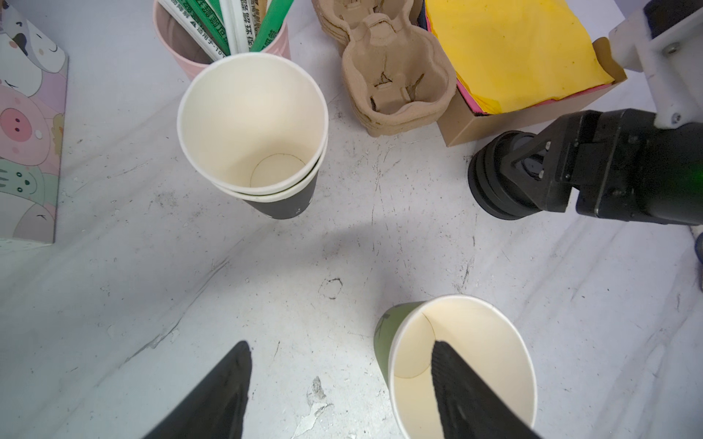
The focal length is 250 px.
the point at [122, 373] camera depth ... 0.217 meters
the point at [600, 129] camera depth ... 0.163 meters
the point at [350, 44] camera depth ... 0.253 meters
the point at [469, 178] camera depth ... 0.293 meters
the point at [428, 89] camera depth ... 0.265 meters
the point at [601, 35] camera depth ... 0.377 meters
